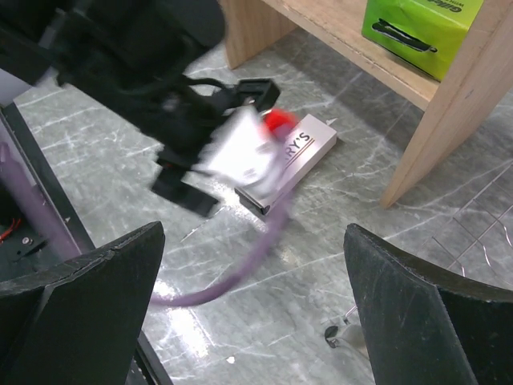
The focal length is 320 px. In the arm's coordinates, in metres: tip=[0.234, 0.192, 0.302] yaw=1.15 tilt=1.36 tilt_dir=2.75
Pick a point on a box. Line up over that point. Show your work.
Box: at (425, 31)
Spot straight below the gripper: (289, 308)
Gap right in the picture ≈ 0.130 m
Gap up in the picture ≈ 0.174 m
Picture right, in the arm's axes = (cos(yaw), sin(yaw)) = (cos(1.15), sin(1.15)) = (0.408, 0.913)
Picture up, in the arm's axes = (-sin(yaw), cos(yaw)) = (-0.913, 0.408)
Move = gap right × picture right + gap up × picture up = 0.130 × (0.408, 0.913) + 0.174 × (-0.913, 0.408) = (-0.106, 0.190) m
Goal = tip + move = (0.234, 0.192) + (-0.106, 0.190) = (0.128, 0.382) m
Length of the move = √((-0.106)² + 0.190²) = 0.218 m
Lined up already (within 0.02 m)? 0.218 ≥ 0.02, so no
